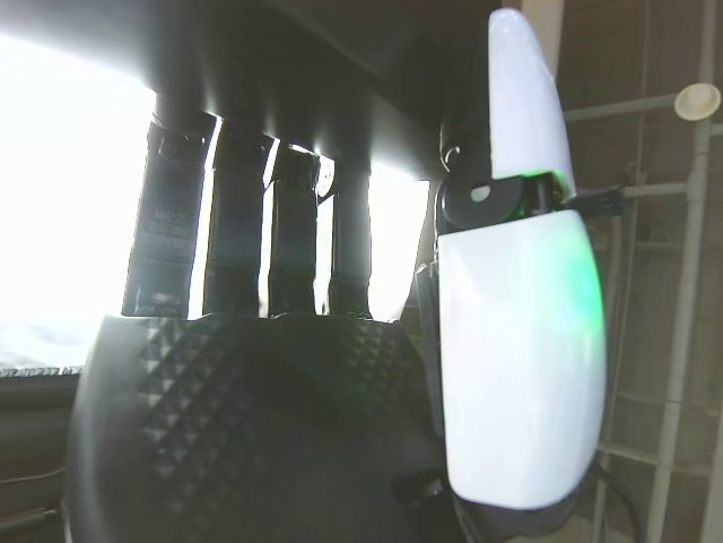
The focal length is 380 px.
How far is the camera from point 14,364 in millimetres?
313

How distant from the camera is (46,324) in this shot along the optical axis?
32.9 cm

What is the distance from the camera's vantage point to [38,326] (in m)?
0.325

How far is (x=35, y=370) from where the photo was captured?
0.328 metres

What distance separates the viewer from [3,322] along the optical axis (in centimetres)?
30.5
